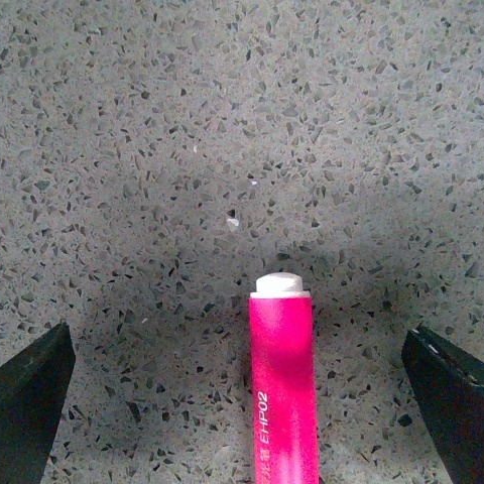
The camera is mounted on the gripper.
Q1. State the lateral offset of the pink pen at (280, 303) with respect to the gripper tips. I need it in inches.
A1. right: 0.4 in

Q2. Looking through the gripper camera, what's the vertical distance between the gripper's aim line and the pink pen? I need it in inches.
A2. up: 0.5 in

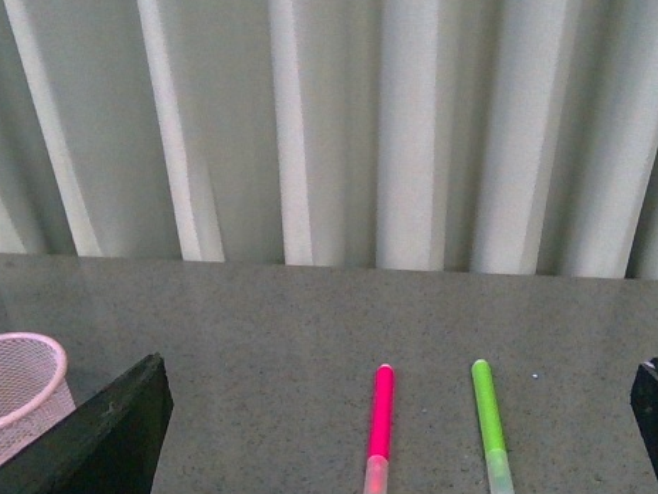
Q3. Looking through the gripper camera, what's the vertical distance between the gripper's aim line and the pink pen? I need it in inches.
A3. down: 10.3 in

